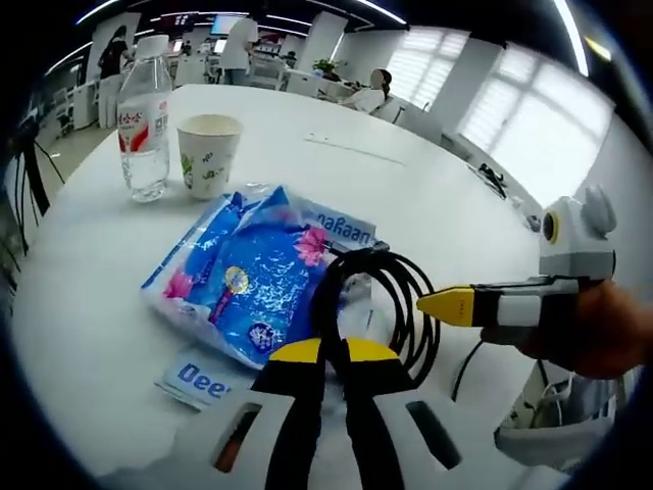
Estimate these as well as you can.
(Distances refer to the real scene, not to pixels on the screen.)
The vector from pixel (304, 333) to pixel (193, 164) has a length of 18 cm.
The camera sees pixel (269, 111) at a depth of 49 cm.
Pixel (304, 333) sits 14 cm from the camera.
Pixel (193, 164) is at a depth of 17 cm.
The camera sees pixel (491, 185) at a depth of 120 cm.
